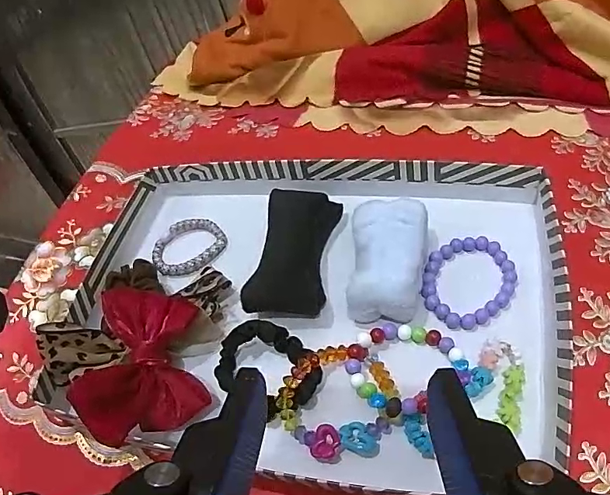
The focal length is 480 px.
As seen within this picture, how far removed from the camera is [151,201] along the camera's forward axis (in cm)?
41.6

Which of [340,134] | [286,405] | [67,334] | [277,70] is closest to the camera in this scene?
[286,405]

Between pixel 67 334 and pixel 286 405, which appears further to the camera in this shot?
pixel 67 334

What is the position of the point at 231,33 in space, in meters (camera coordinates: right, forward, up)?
(-0.099, 0.578, 0.279)

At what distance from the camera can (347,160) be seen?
356 millimetres

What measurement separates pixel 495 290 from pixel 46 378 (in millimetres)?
316

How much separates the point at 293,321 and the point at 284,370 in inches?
1.42

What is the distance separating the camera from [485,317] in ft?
0.920

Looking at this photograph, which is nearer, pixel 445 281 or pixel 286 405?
pixel 286 405

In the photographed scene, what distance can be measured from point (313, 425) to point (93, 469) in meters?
0.157

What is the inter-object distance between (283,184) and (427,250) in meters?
0.130

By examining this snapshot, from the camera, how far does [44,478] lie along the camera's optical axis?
28.1 centimetres

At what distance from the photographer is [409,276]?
28.0 cm

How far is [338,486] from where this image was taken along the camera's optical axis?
8.34 inches

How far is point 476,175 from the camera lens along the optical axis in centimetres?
33.3

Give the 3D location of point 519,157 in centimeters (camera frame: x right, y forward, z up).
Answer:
(18.1, 37.5, 7.8)

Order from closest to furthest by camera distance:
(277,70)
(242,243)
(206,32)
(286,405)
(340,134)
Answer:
(286,405) → (242,243) → (340,134) → (277,70) → (206,32)

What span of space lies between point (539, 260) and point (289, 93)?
12.16 inches

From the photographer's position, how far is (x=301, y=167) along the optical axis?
1.219ft

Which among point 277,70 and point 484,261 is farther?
point 277,70

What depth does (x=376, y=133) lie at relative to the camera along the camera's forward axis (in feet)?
1.413

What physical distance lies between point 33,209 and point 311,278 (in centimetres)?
138.2

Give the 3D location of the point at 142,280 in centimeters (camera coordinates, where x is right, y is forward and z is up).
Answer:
(-12.0, 34.0, -2.4)
